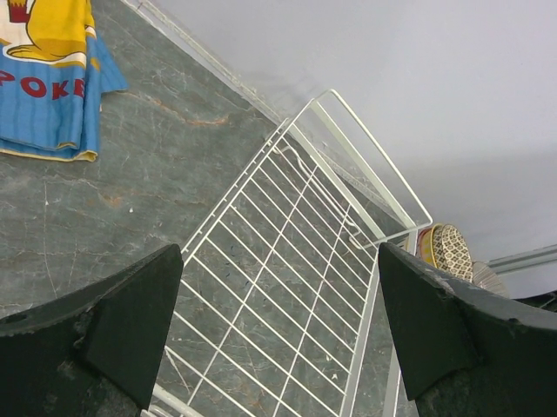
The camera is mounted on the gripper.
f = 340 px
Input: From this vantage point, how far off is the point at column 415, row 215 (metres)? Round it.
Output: Approx. 0.75 metres.
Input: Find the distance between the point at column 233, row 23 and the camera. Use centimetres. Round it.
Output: Approx. 46 centimetres.
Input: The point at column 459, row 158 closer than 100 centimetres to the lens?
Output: Yep.
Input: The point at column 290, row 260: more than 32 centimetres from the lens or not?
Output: Yep.
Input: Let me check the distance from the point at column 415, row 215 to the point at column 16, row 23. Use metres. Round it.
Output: Approx. 0.72 metres.
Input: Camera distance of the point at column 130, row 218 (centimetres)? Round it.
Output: Approx. 34 centimetres.
